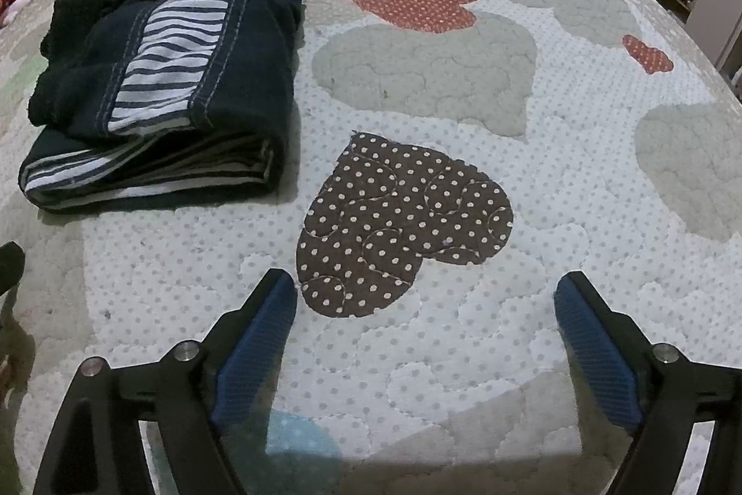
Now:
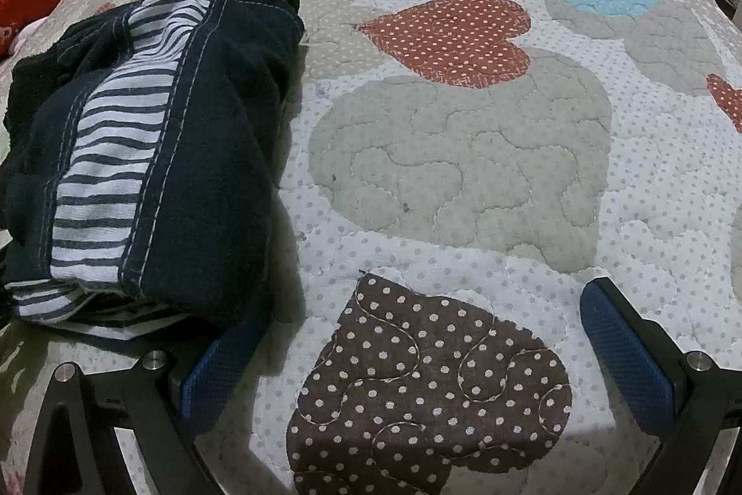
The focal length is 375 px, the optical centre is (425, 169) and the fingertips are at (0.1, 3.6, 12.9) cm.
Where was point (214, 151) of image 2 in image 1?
[262, 47]
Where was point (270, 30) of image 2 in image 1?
out of view
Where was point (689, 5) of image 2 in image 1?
out of view
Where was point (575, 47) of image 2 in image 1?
[513, 12]
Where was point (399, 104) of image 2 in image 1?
[379, 41]
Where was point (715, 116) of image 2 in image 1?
[626, 61]
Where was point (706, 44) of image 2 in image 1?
[627, 16]
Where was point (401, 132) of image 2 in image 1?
[380, 56]
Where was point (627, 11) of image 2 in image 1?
out of view
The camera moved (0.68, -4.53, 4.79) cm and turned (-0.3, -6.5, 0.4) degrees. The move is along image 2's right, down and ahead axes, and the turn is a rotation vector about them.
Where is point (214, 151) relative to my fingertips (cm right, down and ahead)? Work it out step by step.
Match in image 1: (262, 47)
Lens distortion: too large to triangulate
Depth by eye: about 9.0 cm
Right of the camera: about -5.7 cm
Down from the camera: about -0.5 cm
From the fingertips = (right, down, depth) - fingertips = (-5.7, -0.5, 9.0) - (0.1, 3.6, 12.9) = (-5.8, -4.1, -3.9) cm
Would the fingertips close on that exact spot? no
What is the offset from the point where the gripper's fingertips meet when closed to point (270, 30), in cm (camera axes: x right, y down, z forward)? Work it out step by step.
Match in image 1: out of view, so can't triangulate
Depth by eye: about 13.8 cm
Right of the camera: about -6.4 cm
Down from the camera: about -5.7 cm
From the fingertips = (right, down, depth) - fingertips = (-6.4, -5.7, 13.8) - (0.1, 3.6, 12.9) = (-6.5, -9.3, 0.9) cm
Would the fingertips close on that exact spot? no
